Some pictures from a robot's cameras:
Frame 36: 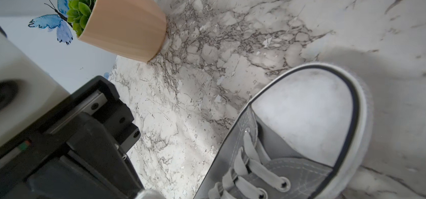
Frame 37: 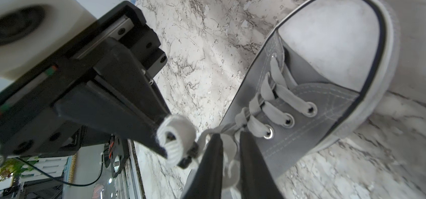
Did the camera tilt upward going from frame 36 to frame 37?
no
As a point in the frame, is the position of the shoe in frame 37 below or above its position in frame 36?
above
